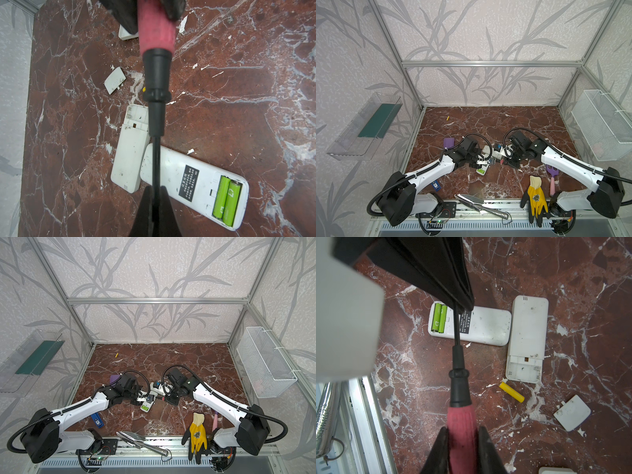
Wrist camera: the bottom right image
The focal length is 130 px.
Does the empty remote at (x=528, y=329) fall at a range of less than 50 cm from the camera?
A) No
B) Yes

B) Yes

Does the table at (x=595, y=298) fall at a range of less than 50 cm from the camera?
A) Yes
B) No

A) Yes

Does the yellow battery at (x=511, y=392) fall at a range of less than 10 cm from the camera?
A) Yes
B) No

B) No

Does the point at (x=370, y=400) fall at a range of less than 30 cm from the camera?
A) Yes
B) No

A) Yes

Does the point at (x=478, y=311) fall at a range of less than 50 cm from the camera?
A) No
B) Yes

B) Yes

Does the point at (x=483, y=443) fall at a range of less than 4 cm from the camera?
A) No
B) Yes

A) No

